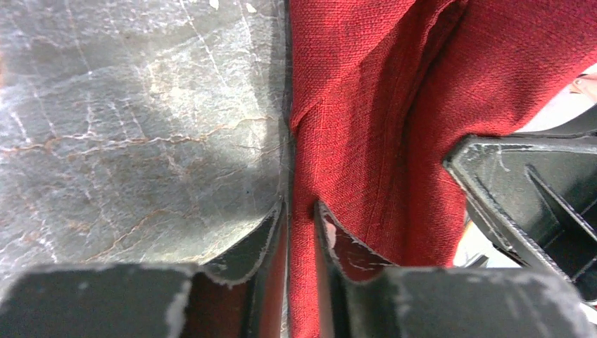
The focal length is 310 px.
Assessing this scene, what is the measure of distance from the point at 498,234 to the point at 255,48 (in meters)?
0.143

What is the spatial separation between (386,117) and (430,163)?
1.34 inches

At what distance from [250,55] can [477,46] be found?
8.4 cm

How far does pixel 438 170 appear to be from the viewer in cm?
12.6

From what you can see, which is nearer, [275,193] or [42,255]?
[42,255]

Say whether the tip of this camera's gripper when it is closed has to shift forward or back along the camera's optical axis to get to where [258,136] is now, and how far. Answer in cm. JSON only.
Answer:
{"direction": "back", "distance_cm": 2.1}

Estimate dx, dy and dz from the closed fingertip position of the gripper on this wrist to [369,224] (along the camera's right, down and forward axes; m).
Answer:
(0.040, 0.013, 0.026)

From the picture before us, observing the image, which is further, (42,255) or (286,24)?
(286,24)

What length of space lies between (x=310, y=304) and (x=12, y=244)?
136mm

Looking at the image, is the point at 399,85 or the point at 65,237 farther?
the point at 399,85

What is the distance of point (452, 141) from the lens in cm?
12.2

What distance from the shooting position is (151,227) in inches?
4.39

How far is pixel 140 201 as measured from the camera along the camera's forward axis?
105mm

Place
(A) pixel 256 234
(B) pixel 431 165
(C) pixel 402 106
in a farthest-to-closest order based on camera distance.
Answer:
(C) pixel 402 106
(B) pixel 431 165
(A) pixel 256 234

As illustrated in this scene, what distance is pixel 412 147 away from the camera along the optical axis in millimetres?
144

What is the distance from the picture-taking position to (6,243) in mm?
85

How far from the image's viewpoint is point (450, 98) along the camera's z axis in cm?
12.1

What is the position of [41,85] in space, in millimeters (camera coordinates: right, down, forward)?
(-67, -22, 77)

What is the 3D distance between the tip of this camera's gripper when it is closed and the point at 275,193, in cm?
1.4

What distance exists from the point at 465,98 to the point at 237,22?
3.53 inches

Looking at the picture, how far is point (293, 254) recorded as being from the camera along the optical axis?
160 millimetres

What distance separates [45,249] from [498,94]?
0.524 ft

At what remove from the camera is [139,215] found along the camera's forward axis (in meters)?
0.107

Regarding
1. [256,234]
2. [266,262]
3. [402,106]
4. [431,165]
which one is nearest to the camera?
[266,262]

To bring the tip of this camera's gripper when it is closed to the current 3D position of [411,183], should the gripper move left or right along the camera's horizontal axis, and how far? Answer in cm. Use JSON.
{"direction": "right", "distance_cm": 5.4}

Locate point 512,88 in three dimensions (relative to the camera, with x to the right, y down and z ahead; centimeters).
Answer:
(7.4, -2.9, 10.7)

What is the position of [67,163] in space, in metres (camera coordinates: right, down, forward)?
(-0.068, -0.002, 0.087)
